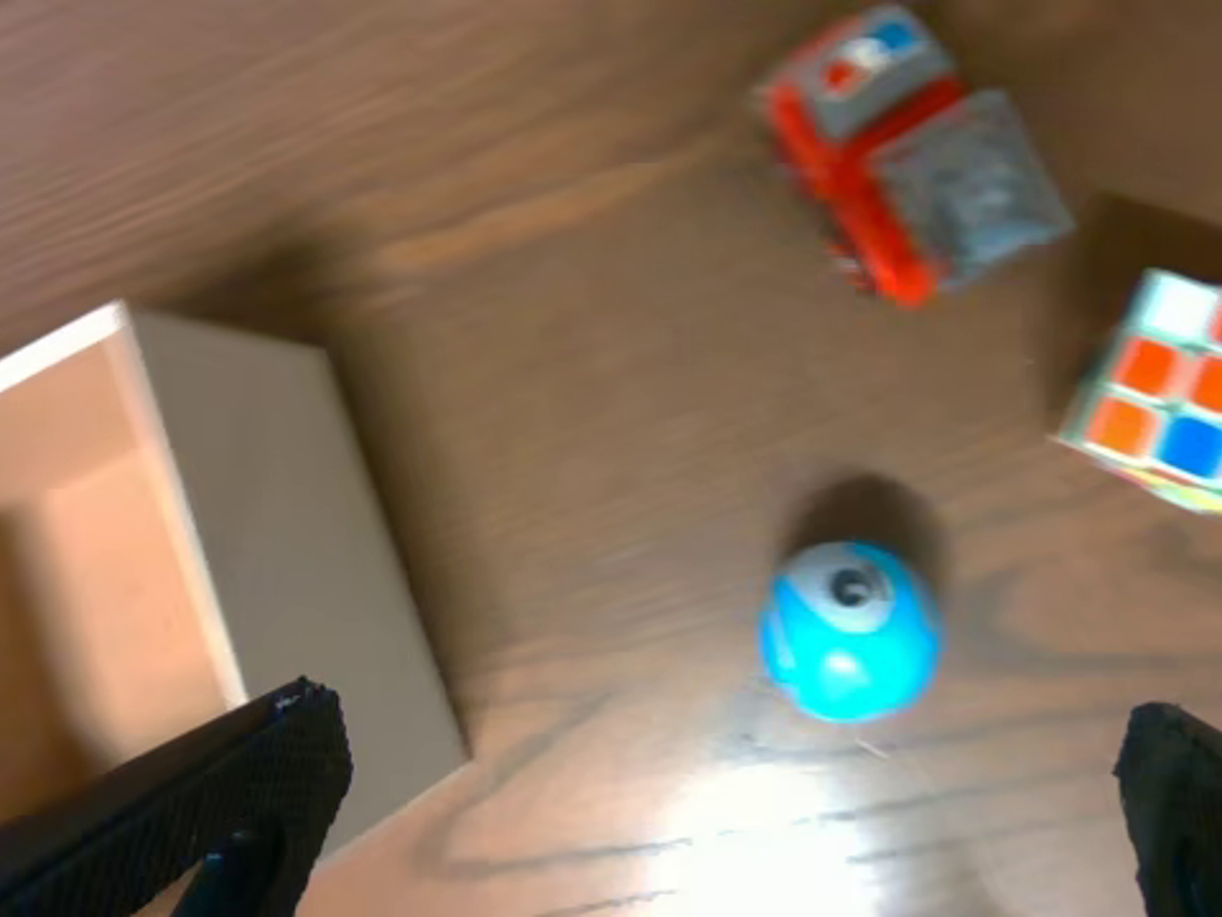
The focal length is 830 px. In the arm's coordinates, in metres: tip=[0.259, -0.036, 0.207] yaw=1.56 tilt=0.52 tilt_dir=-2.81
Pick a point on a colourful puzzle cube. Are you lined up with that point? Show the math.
Colourful puzzle cube: at (1205, 398)
Spot straight below the gripper: (826, 600)
Gap right in the image ≈ 0.107 m
Gap up in the image ≈ 0.060 m
Image right, in the arm's axes = (cos(yaw), sin(yaw)) = (cos(1.56), sin(1.56)) = (0.011, 1.000)
Image up, in the arm's axes = (-sin(yaw), cos(yaw)) = (-1.000, 0.011)
Move = gap right · image right + gap up · image up = 0.107 · (0.011, 1.000) + 0.060 · (-1.000, 0.011) = (-0.059, 0.108) m
New position = tip + move = (0.259, -0.036) + (-0.059, 0.108) = (0.200, 0.072) m
Length of the move = √((-0.059)² + 0.108²) = 0.123 m
Lined up (within 0.02 m)? 0.123 ≥ 0.02, so no
